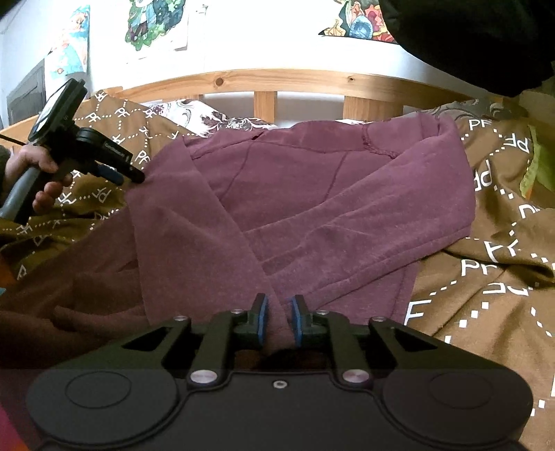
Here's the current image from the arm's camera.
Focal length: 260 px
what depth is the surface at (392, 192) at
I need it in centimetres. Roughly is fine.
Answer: 21 cm.
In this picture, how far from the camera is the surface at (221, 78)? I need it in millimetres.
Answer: 481 mm.
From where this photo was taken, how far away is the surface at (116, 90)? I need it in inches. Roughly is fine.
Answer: 22 in.
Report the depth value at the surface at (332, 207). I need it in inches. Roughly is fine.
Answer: 9 in.
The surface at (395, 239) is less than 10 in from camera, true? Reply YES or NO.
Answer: YES.
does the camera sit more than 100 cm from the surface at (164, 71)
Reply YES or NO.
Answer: NO.
